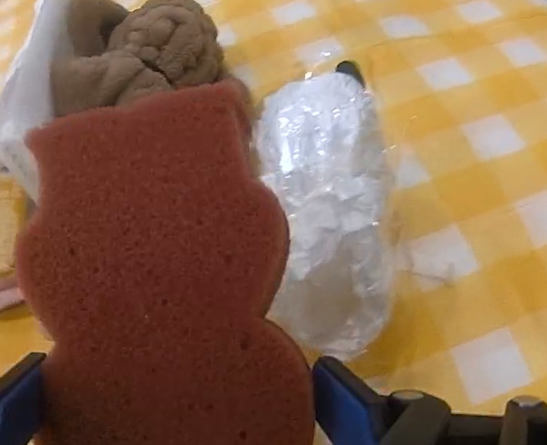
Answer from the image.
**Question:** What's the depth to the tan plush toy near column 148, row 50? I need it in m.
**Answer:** 0.278 metres

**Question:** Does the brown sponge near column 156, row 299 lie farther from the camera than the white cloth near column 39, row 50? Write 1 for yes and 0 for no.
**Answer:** 0

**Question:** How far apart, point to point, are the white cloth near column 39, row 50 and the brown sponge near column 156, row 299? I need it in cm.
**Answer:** 19.0 centimetres

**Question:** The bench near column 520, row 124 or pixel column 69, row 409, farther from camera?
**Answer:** The bench near column 520, row 124

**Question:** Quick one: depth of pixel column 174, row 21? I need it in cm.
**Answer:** 29.1 centimetres

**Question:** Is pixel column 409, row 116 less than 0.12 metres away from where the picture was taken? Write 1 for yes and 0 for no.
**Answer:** 0

